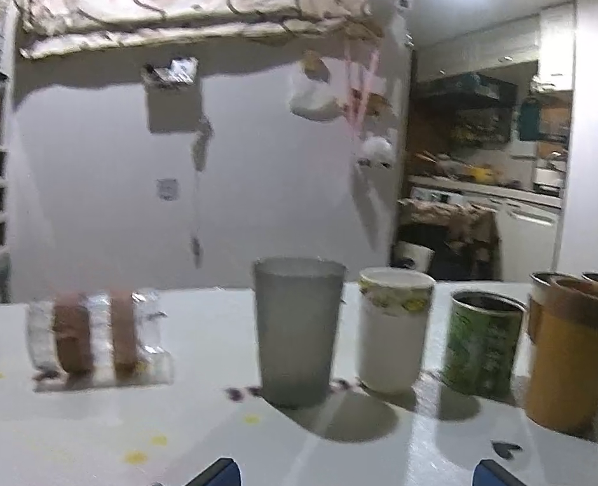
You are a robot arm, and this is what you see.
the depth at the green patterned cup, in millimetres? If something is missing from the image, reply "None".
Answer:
386 mm
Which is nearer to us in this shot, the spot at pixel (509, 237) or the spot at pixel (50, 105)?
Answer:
the spot at pixel (50, 105)
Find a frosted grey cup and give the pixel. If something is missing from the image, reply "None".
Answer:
(297, 330)
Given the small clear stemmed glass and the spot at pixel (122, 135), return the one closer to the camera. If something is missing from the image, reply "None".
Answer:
None
